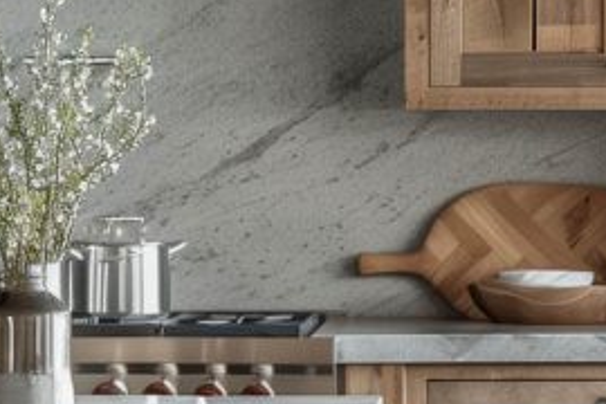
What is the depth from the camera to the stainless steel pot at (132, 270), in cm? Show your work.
Edge pixels: (70, 250), (185, 250)
Physical size across the line of sight ≈ 23.4 cm
Size in pixels = 185 - 70 = 115 px
Focal length ≈ 2370 px
Distance = focal length × physical size / size in pixels = 2370 × 23.4 / 115 = 482.2 cm
